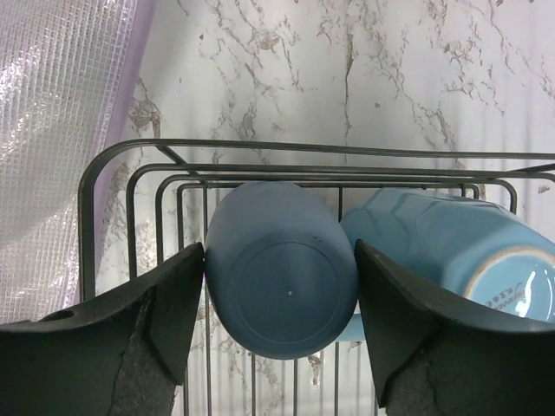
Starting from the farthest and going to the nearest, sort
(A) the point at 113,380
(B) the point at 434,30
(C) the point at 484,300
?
(B) the point at 434,30
(C) the point at 484,300
(A) the point at 113,380

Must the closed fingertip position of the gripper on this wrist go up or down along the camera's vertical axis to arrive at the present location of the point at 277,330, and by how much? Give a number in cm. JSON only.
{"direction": "down", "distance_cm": 2.5}

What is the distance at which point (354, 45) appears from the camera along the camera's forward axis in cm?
24.5

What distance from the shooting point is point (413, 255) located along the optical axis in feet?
0.466

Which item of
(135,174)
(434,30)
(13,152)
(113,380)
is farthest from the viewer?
(434,30)

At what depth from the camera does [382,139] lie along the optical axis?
254 millimetres

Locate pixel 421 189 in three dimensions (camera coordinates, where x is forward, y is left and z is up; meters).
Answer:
(0.261, -0.107, 0.015)

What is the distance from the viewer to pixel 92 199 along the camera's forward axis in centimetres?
12.4

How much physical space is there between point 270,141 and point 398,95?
103mm

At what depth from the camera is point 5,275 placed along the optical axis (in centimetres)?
20.7

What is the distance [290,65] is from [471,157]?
15.7 cm

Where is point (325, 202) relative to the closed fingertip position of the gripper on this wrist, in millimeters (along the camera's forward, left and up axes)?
(103, -33, 24)

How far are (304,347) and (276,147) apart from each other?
15.2 centimetres

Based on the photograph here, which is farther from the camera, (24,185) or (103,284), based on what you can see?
(103,284)

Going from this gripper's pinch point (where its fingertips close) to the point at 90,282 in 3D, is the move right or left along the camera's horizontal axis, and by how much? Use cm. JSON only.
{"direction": "left", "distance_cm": 7.1}

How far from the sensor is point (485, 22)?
0.841 ft

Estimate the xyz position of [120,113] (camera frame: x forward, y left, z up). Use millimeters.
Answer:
(194, 93, 55)

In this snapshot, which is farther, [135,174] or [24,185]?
[135,174]

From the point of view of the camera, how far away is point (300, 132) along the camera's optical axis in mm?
245

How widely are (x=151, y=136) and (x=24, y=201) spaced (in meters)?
0.083

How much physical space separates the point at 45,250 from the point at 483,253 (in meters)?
0.241

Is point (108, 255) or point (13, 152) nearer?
point (13, 152)

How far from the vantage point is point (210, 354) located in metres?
0.251

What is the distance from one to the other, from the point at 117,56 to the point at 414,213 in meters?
0.168

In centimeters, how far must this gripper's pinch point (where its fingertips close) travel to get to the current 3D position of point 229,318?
3.9

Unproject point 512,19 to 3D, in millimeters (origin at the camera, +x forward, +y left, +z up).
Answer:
(259, -177, 146)

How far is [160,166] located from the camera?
0.222 metres
